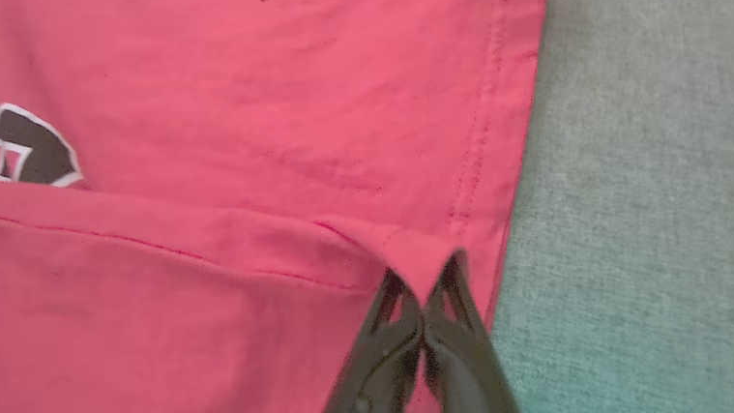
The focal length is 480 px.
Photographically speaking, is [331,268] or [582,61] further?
[582,61]

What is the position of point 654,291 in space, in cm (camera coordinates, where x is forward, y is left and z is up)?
(13.4, -8.3, -2.5)

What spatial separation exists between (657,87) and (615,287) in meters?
0.08

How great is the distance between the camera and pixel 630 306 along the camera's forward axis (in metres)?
0.13

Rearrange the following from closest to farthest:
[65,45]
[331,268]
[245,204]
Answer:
[331,268] < [245,204] < [65,45]

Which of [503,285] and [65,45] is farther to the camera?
[65,45]

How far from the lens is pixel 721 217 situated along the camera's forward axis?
137 mm

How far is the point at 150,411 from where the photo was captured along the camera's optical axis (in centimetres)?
13.0

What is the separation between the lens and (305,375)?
127 mm

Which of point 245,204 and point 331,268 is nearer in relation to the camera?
point 331,268

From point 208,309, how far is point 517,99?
0.11 meters

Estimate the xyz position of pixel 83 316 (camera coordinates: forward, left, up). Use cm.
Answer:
(14.2, 7.9, -3.1)

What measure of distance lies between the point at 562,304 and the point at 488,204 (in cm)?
3.7

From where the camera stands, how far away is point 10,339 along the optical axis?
14.6 centimetres

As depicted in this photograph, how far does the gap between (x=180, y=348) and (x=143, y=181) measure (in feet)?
0.20

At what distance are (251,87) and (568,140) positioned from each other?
11.3cm

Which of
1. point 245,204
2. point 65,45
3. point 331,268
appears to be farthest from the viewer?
point 65,45

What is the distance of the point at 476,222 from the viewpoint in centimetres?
13.3

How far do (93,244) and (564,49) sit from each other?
0.564 ft

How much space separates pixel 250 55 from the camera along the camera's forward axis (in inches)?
7.20

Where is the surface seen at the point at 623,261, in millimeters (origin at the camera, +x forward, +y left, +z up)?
(139, -77, -17)

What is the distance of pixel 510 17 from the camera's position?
156 mm

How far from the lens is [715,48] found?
0.16 meters
